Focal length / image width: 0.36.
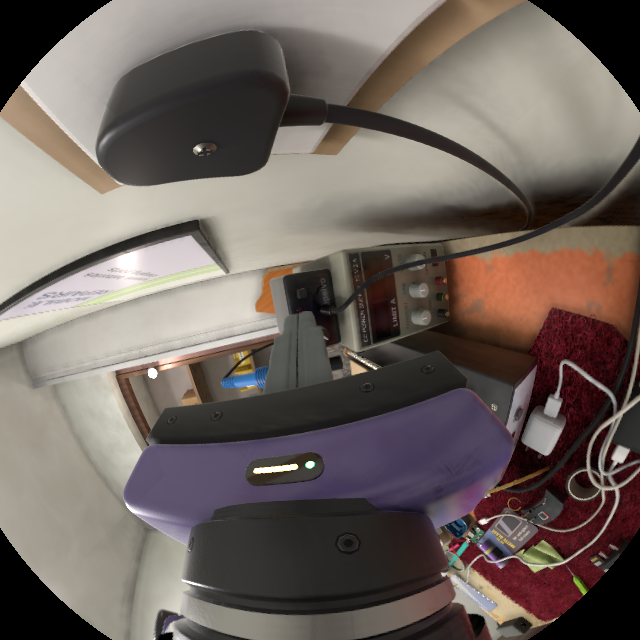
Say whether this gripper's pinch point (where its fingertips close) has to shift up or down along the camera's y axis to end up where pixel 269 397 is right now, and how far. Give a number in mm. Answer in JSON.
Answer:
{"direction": "down", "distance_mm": 21}

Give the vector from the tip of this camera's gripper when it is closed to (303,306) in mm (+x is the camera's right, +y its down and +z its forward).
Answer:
(-1, -18, 34)

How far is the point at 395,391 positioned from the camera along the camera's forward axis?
0.062m

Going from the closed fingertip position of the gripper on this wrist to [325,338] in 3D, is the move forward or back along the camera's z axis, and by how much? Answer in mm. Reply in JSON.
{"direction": "forward", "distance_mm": 29}

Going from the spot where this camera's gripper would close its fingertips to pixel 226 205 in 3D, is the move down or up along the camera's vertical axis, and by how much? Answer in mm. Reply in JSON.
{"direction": "up", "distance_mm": 109}

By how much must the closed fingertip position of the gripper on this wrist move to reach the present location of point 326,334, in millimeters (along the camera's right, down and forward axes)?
(21, 8, 29)

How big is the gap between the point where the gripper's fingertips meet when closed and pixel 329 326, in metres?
0.052

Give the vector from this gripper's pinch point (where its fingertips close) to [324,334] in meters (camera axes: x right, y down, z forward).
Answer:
(0.019, 0.008, 0.029)

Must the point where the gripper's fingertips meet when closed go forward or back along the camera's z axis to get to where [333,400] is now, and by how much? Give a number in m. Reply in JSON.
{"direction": "back", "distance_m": 0.120}

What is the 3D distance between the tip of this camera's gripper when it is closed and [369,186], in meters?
0.148

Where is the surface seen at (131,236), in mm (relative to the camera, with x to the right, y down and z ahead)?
(-188, -83, 165)

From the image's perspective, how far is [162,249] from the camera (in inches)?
8.40

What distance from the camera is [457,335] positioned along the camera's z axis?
25.7cm

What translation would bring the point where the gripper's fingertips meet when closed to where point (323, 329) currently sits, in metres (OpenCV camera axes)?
(0.018, 0.003, 0.028)

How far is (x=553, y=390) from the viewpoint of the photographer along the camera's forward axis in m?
0.129

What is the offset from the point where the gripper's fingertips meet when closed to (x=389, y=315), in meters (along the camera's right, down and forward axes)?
(0.084, -0.010, 0.037)

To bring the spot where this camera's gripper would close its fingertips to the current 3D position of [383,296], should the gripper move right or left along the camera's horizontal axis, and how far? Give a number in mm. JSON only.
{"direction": "right", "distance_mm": 76}
